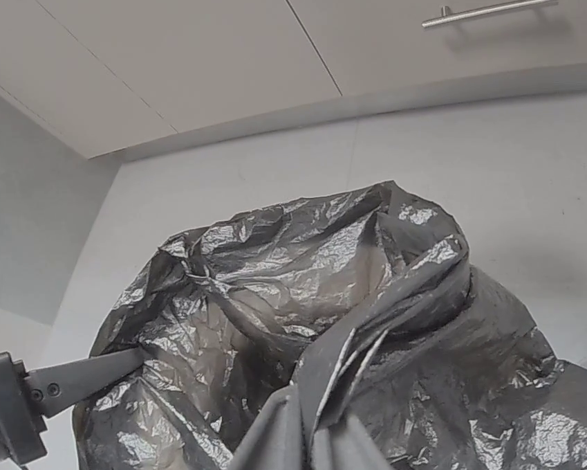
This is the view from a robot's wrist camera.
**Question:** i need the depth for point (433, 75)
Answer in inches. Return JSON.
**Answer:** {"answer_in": 17.5}

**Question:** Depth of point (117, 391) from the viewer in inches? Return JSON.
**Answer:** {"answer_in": 7.7}

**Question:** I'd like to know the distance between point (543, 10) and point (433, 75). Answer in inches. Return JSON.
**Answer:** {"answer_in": 6.6}

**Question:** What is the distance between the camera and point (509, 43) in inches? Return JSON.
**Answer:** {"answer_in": 14.3}

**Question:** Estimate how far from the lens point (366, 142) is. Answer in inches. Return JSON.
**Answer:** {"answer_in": 24.1}

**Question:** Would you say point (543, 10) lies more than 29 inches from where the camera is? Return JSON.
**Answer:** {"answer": false}

